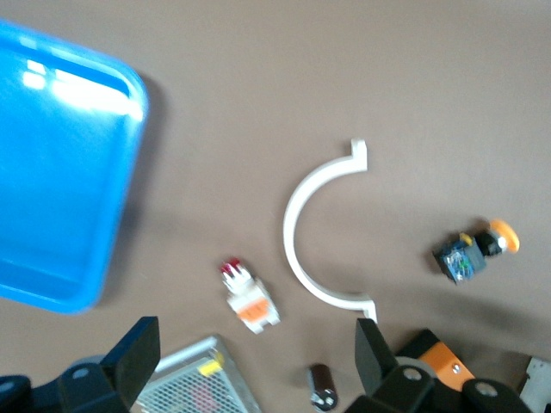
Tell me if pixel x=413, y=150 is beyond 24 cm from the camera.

Yes

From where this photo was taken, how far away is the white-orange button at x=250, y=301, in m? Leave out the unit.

0.351

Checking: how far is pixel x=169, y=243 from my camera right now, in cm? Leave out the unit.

36.7

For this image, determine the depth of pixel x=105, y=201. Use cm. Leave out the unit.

35.5

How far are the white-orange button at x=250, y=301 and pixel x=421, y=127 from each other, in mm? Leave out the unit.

259

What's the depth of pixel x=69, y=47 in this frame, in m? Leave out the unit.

0.306

